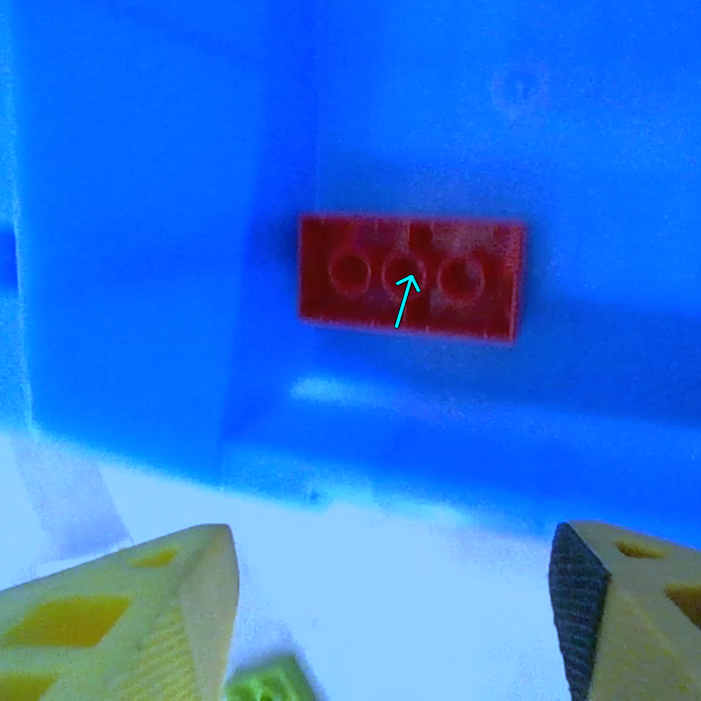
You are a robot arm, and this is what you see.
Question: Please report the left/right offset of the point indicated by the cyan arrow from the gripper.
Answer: 0.2 in right

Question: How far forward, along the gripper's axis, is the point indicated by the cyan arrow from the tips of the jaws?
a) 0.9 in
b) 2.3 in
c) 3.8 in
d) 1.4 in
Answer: c

